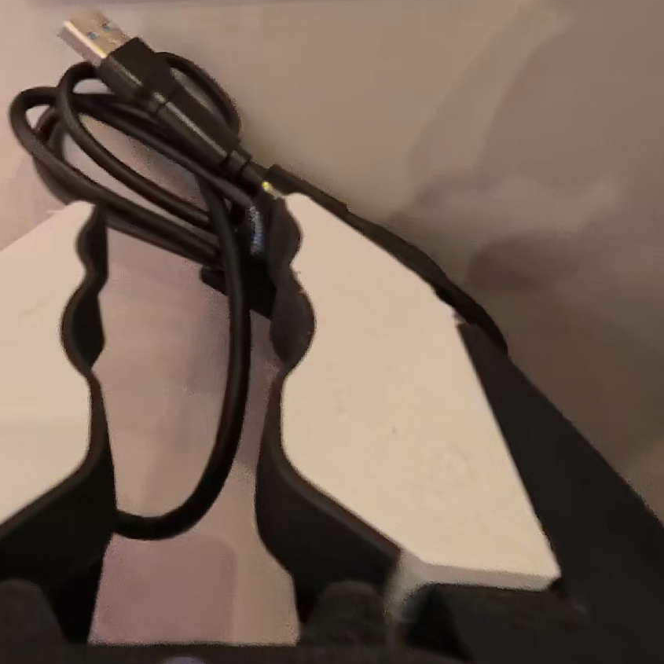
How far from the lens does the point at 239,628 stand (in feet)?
0.653

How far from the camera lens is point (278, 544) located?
7.8 cm

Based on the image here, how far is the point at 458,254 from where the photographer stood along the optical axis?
166mm

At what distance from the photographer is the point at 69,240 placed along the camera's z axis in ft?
0.332

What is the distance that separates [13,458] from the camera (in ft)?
0.222

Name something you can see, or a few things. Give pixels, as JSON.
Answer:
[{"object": "coiled black cable", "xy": [144, 148]}]

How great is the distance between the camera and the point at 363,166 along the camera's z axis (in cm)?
15.9
